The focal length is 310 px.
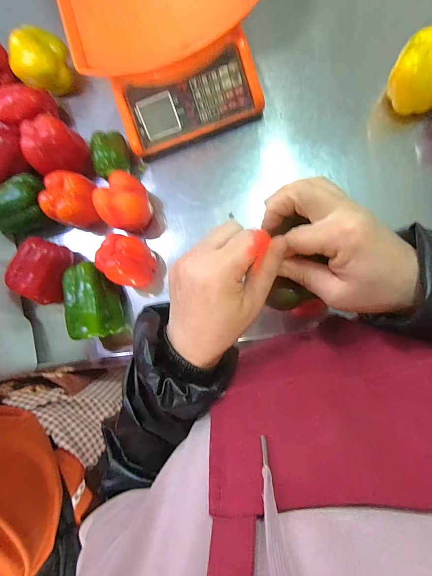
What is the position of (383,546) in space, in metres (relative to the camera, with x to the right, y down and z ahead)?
(0.079, 0.122, 0.146)

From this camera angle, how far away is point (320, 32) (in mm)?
540

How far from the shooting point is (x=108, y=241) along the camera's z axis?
490mm

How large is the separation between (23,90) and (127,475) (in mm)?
619

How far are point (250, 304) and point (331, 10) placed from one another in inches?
24.17

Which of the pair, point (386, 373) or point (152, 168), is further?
point (152, 168)

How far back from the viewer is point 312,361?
244 millimetres

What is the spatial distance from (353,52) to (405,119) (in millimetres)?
150

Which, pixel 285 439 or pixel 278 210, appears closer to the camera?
pixel 285 439

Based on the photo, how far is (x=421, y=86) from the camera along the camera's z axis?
448mm

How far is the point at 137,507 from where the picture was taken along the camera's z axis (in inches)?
9.06

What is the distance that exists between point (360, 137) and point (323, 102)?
0.090 m

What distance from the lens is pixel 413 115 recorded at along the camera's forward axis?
49.2cm

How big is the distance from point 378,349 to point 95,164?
49.7 cm

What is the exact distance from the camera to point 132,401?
26.6 centimetres

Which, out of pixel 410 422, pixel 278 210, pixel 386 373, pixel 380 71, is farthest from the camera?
pixel 380 71

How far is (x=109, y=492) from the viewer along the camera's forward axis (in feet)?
0.877

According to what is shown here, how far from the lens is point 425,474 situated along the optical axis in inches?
6.62

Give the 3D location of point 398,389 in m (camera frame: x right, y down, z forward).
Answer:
(0.121, 0.067, 0.206)

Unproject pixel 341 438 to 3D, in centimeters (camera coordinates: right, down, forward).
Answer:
(7.8, 9.5, 19.4)

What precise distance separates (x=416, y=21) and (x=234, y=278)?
62.0cm

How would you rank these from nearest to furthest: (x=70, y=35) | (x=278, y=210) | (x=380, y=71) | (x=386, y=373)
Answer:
(x=386, y=373) < (x=278, y=210) < (x=70, y=35) < (x=380, y=71)

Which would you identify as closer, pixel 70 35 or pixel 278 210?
pixel 278 210
